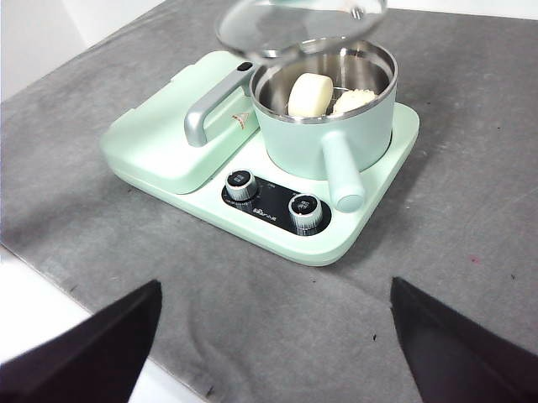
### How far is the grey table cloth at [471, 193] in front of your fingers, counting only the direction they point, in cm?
In the gripper's forward direction, the gap from the tips to the grey table cloth at [471, 193] measures 31.0 cm.

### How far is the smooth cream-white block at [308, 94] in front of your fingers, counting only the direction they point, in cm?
In the gripper's forward direction, the gap from the tips to the smooth cream-white block at [308, 94] measures 33.3 cm.

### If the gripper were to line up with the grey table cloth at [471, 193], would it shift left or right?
In the photo, the grey table cloth at [471, 193] is found to the right of the gripper.

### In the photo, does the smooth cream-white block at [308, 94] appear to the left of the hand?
no

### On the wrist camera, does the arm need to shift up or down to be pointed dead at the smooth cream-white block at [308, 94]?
Per the wrist feed, pointing the jaws at the smooth cream-white block at [308, 94] needs a move up.

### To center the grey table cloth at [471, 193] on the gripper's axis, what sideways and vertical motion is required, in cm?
The in-plane displacement from the gripper axis to the grey table cloth at [471, 193] amounts to 22.6 cm right and 8.1 cm down.

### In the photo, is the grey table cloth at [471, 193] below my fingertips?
No.

